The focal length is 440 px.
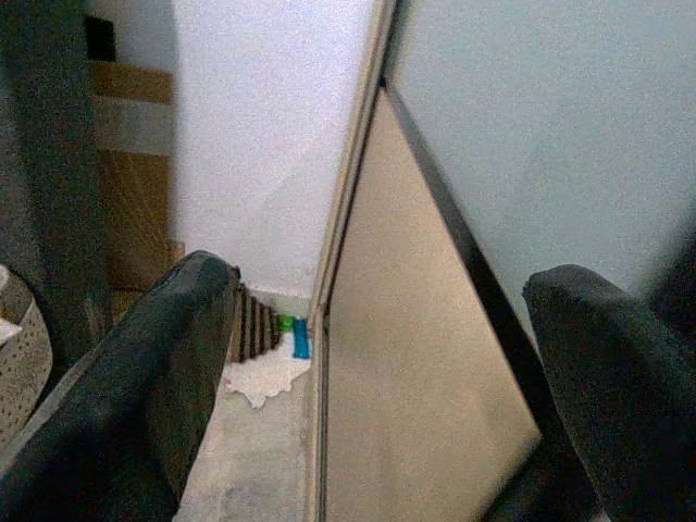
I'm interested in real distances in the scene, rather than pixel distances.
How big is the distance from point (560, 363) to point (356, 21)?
3.000 ft

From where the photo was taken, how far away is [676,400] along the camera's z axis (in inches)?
2.37

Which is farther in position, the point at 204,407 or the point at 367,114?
the point at 367,114

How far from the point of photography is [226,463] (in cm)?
86.3

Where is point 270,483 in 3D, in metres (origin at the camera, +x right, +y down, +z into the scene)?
(-0.146, 0.429, 0.850)

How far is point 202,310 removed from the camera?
0.248 ft

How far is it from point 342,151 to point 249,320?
0.47m

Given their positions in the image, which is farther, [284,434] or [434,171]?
[284,434]

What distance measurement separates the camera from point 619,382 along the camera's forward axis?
71mm

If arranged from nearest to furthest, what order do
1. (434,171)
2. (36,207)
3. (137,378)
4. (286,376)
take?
1. (137,378)
2. (434,171)
3. (36,207)
4. (286,376)

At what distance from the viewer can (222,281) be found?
0.286 feet

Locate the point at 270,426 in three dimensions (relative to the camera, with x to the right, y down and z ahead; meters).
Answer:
(-0.162, 0.355, 0.940)

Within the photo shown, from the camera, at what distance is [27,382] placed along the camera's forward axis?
640mm

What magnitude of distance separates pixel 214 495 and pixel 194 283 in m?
0.88

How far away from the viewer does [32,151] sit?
58.5 centimetres

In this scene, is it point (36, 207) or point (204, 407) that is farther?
point (36, 207)

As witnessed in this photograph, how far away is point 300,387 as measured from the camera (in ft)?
3.38

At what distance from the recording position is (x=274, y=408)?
3.203ft

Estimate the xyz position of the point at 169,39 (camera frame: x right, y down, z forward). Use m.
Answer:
(-0.350, -0.431, 0.876)

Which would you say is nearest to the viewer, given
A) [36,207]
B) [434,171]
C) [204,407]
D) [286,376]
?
[204,407]

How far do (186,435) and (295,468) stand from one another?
89.9 cm

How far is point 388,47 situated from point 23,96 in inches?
22.74

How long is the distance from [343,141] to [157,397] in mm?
970
